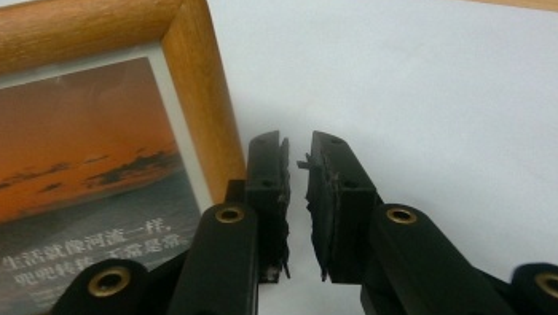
Operator: depth of the spot at (91, 174)
(in centimeters) Leave out the unit.
Robot: 11.7
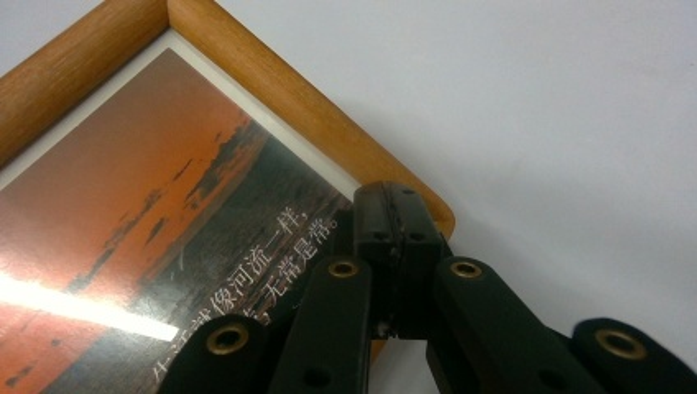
Operator: depth of the spot at (673, 301)
(in centimeters) Leave out the unit.
Robot: 10.9
